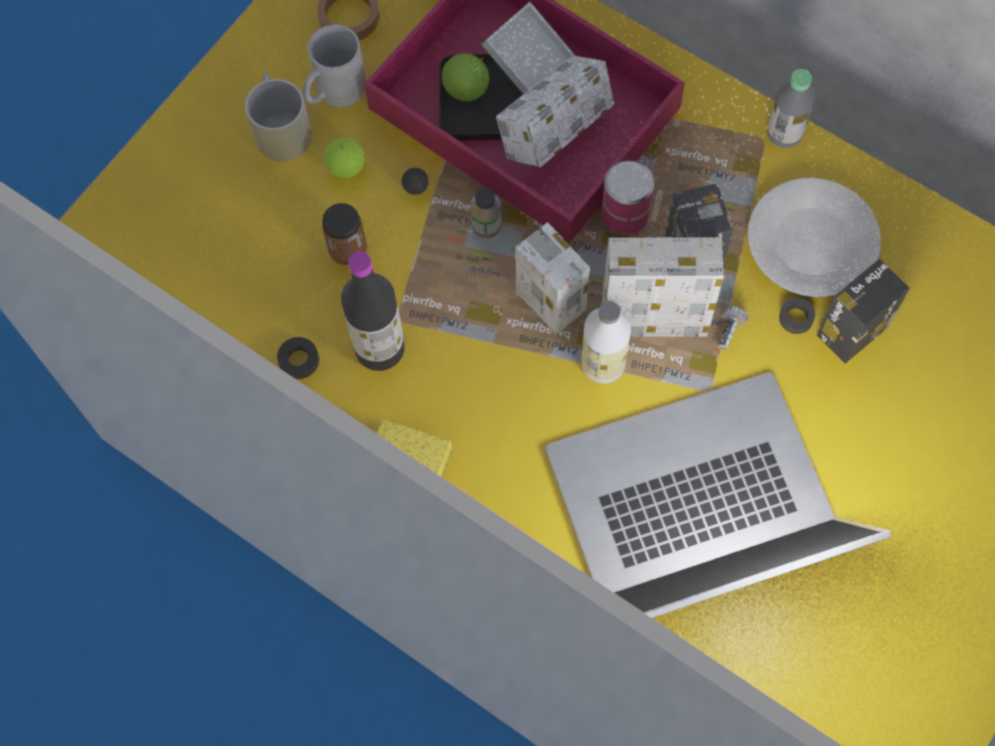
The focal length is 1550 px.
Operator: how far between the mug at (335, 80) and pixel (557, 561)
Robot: 109 centimetres.
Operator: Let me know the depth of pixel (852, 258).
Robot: 237 centimetres.
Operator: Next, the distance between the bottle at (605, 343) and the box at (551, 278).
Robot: 12 centimetres.
